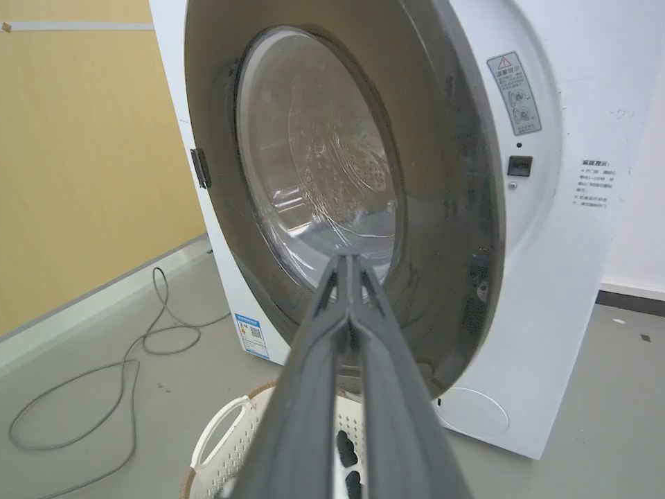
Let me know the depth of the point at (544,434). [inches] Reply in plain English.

In camera coordinates, the point at (544,434) has a depth of 19 in.

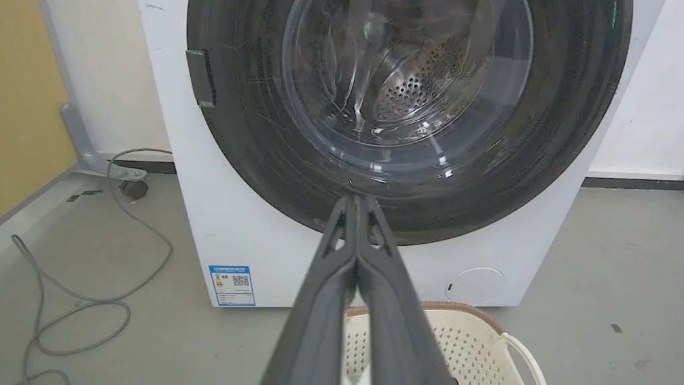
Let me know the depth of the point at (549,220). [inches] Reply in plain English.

In camera coordinates, the point at (549,220) has a depth of 21 in.

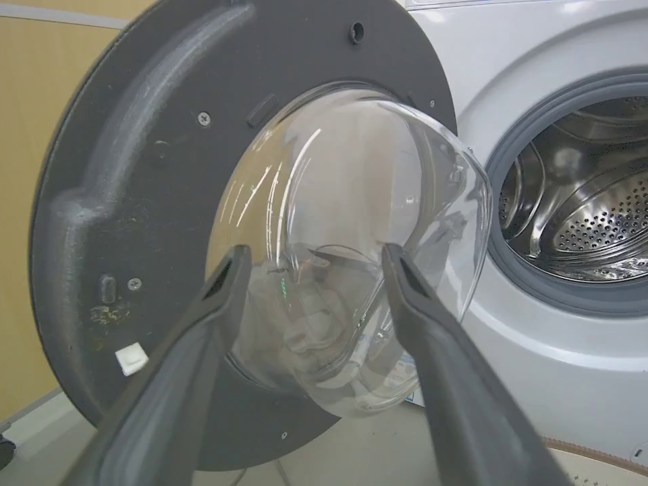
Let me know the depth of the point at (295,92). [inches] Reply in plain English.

In camera coordinates, the point at (295,92) has a depth of 10 in.

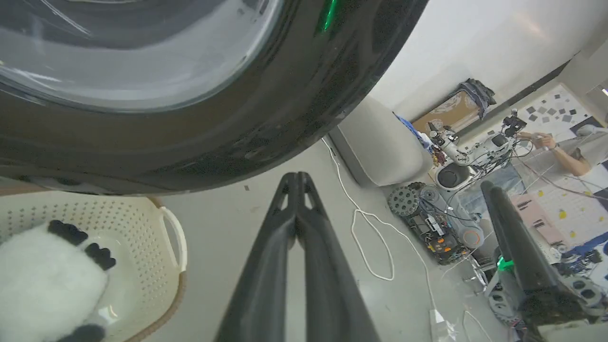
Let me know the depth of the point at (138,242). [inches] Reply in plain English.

In camera coordinates, the point at (138,242) has a depth of 17 in.

